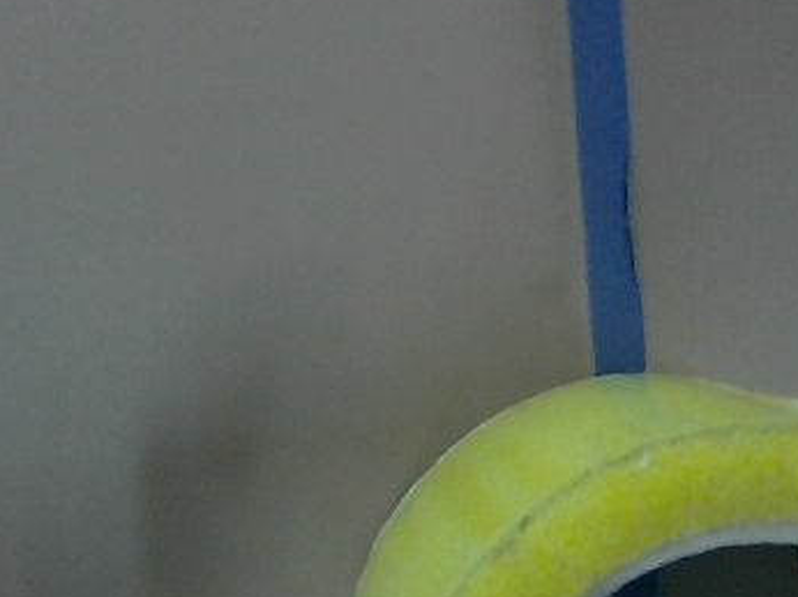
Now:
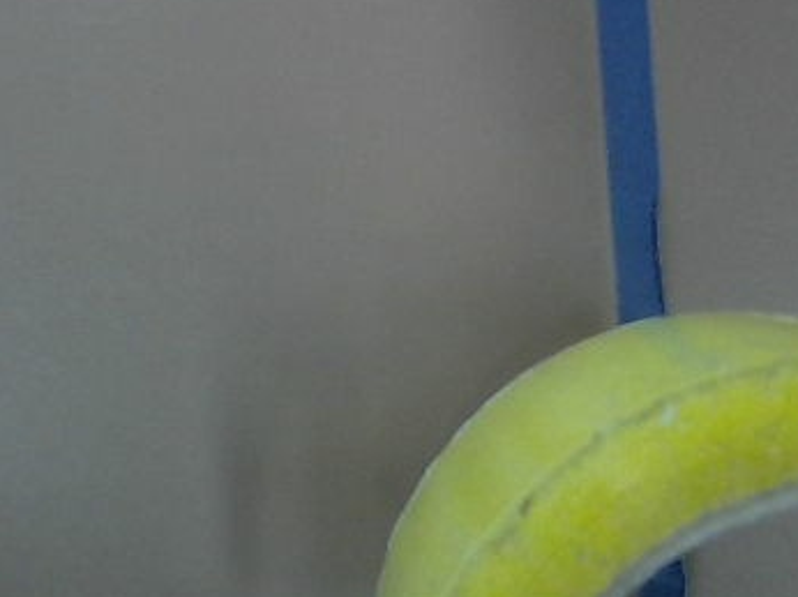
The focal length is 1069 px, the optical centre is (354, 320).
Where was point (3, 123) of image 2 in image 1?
out of view
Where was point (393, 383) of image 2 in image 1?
[224, 293]
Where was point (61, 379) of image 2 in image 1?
out of view
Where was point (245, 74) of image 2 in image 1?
out of view
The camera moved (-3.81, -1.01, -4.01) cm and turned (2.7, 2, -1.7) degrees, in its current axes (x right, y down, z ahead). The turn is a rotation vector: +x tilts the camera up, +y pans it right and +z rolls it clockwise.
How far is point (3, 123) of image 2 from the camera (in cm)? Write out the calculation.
Match in image 1: out of view, so can't triangulate
Depth by eye ≈ 21.7 cm
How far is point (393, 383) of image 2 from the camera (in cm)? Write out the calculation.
Match in image 1: (224, 293)
Lens distortion: small
With the camera's turn undone = (224, 293) rotated by (-2.7, -2, 1.7) degrees = (186, 339)
Shift in x = 186 − 393 = -207 px
Pixels from centre = 186 − 354 = -168 px
Depth = (focal length × move right − pixels from centre × move ahead) / shift = (1069 × (-3.81) − (-168) × (-4.01)) / (-207) = (-4072.89 − 673.68) / (-207) = -4746.57 / (-207) = 22.9 cm
